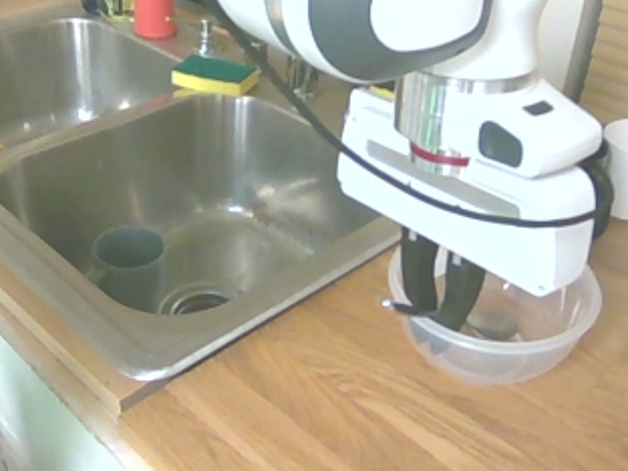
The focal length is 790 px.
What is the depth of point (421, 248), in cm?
56.2
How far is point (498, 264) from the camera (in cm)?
49.6
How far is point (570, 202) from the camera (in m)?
0.454
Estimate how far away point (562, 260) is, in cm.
46.4
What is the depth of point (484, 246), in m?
0.502
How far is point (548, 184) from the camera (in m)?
0.449
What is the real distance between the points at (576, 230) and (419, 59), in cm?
14.4
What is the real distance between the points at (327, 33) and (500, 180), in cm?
14.5
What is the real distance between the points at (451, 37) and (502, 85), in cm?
6.6
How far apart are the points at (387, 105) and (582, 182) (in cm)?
15.3
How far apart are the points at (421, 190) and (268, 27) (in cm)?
16.5
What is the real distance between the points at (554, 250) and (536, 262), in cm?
1.6
